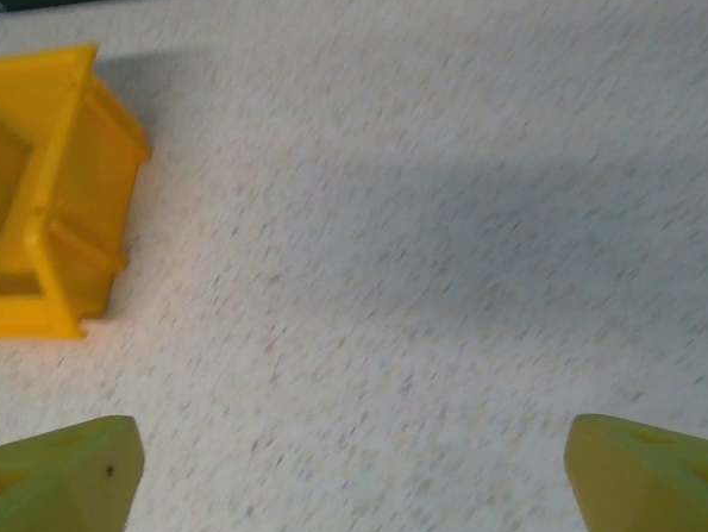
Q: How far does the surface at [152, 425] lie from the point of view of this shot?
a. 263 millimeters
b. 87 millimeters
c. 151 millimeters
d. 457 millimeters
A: a.
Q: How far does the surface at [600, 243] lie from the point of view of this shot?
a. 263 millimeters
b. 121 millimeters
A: a.
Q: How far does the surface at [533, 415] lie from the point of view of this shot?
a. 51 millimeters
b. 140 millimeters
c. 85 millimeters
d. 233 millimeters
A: d.
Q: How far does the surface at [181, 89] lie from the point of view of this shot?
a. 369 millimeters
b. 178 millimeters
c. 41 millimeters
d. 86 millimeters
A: a.
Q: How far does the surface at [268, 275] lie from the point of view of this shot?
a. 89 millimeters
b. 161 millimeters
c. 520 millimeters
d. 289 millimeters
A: d.
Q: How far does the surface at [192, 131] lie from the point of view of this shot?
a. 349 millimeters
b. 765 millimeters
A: a.
